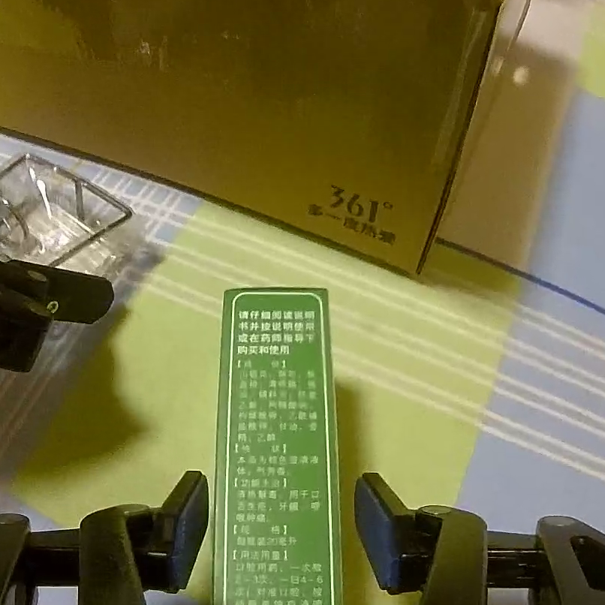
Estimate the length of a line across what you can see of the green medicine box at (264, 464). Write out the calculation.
True size ≈ 2.4 cm
Edge pixels: (215, 464), (338, 464)
Size in pixels = 338 - 215 = 123 px
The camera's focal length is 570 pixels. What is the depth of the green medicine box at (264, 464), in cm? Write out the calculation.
Depth = focal length × true size / size in pixels = 570 × 2.4 / 123 = 11.1 cm
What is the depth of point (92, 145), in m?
0.25
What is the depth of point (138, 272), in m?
0.23
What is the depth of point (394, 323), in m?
0.22
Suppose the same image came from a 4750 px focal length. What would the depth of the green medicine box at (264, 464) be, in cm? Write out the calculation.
Depth = focal length × true size / size in pixels = 4750 × 2.4 / 123 = 92.7 cm
